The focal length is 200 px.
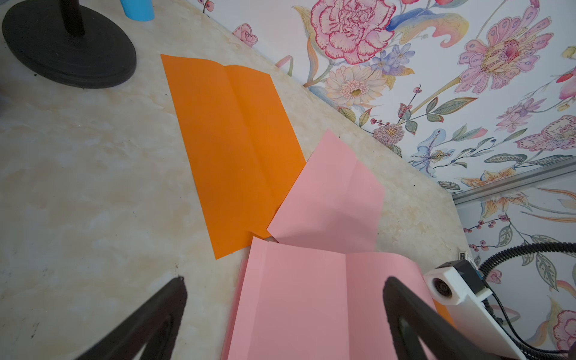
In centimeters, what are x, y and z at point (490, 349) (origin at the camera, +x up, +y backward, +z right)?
(-16.9, -20.9, 21.3)

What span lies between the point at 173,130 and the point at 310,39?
1.054ft

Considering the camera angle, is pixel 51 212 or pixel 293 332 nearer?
pixel 51 212

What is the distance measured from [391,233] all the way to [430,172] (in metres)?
0.40

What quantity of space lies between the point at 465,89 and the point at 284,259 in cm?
53.7

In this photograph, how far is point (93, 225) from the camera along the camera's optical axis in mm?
195

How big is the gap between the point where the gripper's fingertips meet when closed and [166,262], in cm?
17.7

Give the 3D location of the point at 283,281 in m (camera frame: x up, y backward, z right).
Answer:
(-0.133, -0.271, -0.002)

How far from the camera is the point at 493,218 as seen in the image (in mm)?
704

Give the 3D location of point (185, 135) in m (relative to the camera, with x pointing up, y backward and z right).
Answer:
(0.052, -0.280, -0.138)

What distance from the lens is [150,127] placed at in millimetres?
259

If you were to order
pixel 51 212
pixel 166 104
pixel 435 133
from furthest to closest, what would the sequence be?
pixel 435 133
pixel 166 104
pixel 51 212

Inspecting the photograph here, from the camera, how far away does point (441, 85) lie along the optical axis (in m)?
0.46

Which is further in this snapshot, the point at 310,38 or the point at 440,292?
the point at 310,38

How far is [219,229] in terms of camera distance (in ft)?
0.83

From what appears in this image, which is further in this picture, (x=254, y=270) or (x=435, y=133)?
(x=435, y=133)

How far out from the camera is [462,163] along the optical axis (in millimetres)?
653

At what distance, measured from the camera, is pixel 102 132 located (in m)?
0.23

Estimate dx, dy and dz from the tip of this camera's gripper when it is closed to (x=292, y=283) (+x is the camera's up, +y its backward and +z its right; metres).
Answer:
(-0.087, -0.180, 0.010)

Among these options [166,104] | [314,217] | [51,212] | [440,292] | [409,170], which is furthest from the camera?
[409,170]

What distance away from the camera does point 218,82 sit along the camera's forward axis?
1.143ft

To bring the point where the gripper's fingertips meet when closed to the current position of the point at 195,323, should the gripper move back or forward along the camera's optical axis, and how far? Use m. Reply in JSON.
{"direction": "forward", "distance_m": 0.112}

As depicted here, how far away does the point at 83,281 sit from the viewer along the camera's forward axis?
177 mm

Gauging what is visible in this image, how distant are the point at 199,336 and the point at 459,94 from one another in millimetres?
652

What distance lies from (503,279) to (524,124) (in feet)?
1.48

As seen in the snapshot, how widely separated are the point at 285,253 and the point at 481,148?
67.9 cm

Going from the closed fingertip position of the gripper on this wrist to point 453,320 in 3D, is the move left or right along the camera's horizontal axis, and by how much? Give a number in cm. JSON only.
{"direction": "right", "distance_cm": 19.3}
